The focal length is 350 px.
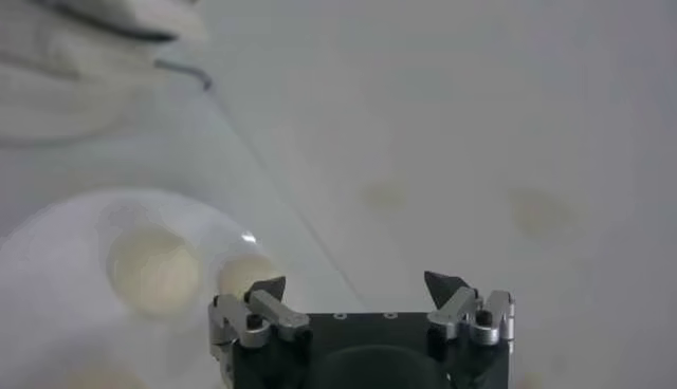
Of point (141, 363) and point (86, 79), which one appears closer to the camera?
point (86, 79)

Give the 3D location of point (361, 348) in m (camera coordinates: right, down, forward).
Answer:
(0.008, 0.058, 0.137)

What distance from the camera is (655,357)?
0.477 m

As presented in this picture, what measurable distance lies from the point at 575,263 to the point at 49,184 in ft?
2.081

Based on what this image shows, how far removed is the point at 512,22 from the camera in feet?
1.553

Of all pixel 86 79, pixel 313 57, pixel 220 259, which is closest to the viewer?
pixel 86 79

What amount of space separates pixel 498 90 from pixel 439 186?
0.159 m

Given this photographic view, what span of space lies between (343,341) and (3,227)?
291mm

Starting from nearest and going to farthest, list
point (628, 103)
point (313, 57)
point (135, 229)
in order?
1. point (135, 229)
2. point (628, 103)
3. point (313, 57)

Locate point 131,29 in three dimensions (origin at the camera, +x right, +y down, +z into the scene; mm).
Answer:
(-166, -136, 272)

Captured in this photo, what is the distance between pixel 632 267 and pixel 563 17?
34.8 centimetres

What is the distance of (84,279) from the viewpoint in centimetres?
28.0

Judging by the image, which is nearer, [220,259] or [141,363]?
[141,363]

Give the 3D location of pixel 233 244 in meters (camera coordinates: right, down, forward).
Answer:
(-0.132, 0.053, 0.424)

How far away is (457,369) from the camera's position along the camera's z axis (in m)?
0.133

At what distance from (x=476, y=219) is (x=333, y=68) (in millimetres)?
333

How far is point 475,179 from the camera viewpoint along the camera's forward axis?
52.0 centimetres

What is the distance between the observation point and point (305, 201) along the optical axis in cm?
62.2

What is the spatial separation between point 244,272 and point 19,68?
10.83 inches

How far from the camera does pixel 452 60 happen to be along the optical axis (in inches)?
19.95

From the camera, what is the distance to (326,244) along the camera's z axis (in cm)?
62.2

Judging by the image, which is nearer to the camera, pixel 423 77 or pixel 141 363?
pixel 141 363

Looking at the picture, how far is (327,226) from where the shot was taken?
615mm
